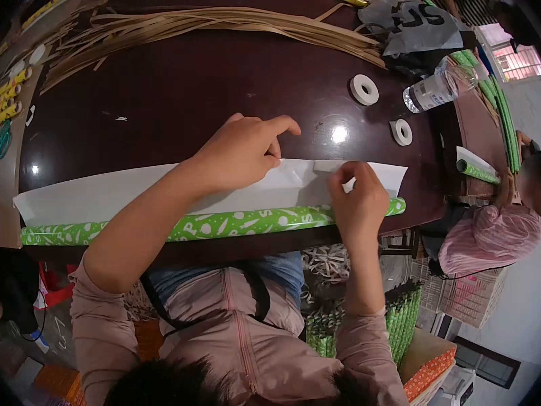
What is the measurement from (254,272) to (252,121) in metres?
0.29

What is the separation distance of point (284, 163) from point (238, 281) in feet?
0.74

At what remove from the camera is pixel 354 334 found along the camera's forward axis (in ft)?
0.92

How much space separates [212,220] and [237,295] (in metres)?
0.17

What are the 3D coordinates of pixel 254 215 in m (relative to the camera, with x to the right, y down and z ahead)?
(-0.019, 0.015, 0.255)

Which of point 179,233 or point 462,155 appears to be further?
point 462,155

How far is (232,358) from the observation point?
7.75 inches

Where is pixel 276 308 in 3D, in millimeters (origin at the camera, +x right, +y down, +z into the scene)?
(12, 194, 347)

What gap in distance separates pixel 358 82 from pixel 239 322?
44.3 centimetres

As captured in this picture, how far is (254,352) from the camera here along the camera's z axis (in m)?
0.21

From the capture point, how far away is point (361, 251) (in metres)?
0.25

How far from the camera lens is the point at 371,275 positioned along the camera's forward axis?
26.9 centimetres

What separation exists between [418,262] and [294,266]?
136.9 cm

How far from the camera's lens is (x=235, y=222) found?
24.5 centimetres

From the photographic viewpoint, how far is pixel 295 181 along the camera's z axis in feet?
0.95

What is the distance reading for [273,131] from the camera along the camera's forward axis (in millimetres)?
207

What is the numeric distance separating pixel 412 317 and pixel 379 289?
812 millimetres

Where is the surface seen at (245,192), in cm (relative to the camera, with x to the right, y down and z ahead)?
(-3.3, -1.4, 27.6)

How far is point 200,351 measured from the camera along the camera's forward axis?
0.19 metres
